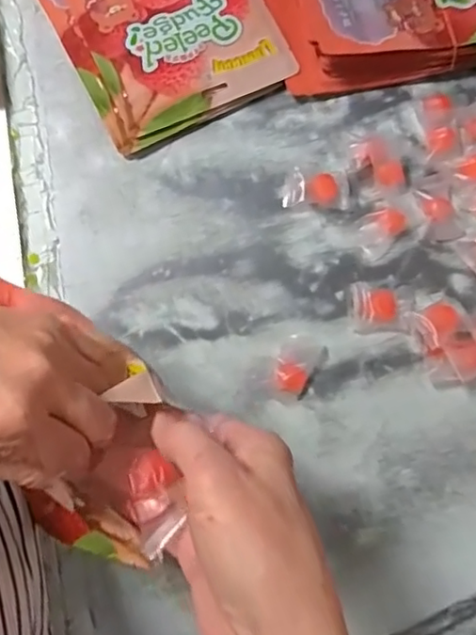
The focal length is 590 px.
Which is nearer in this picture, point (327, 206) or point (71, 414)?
point (71, 414)

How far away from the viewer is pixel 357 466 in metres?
0.459

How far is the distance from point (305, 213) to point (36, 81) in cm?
25.1

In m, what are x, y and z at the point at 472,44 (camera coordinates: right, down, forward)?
(0.192, -0.229, 0.472)

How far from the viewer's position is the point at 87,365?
0.287 m

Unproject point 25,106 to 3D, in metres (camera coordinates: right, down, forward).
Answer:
(-0.177, -0.177, 0.450)

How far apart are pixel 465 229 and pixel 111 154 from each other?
0.960 ft

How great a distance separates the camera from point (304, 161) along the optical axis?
0.478m

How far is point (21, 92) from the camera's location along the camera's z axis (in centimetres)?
44.9

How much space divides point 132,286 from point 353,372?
177mm

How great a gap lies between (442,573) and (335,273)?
216 millimetres

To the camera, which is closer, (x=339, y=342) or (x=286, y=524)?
(x=286, y=524)

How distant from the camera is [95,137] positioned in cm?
45.1

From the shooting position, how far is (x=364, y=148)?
467 millimetres

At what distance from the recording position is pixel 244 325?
0.455m

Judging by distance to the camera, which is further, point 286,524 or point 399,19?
point 399,19

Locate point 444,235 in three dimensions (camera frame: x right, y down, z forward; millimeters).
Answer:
(164, -72, 488)

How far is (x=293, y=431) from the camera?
1.499 ft

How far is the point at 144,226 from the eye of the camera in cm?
45.3

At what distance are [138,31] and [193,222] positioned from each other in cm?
17.2

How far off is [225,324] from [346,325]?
0.093 metres
